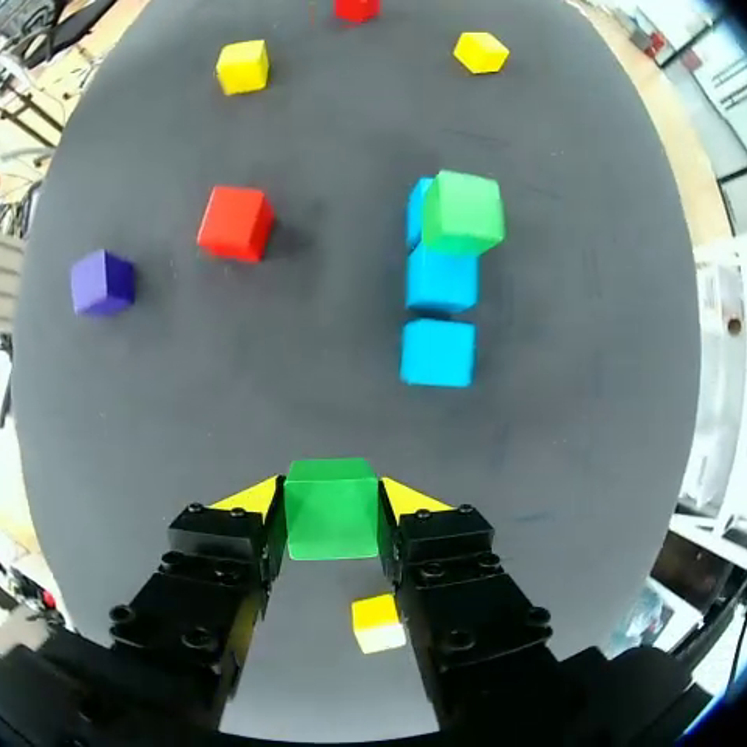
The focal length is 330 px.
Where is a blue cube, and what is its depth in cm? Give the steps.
Location: (438, 349)
Edges: (436, 384), (440, 321)
Span in the image = √((440 − 436)² + (384 − 321)²) = 63 px
True span ≈ 3.1 cm
Distance from the camera = focal length × true span ÷ span in the image = 330 × 3.1 ÷ 63 = 16.2 cm
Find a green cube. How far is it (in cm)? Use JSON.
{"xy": [330, 494], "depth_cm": 9.4}
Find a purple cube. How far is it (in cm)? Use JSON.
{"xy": [103, 279], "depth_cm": 14.6}
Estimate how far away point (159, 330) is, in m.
0.18
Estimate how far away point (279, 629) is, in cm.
18.6
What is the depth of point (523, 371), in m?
0.18
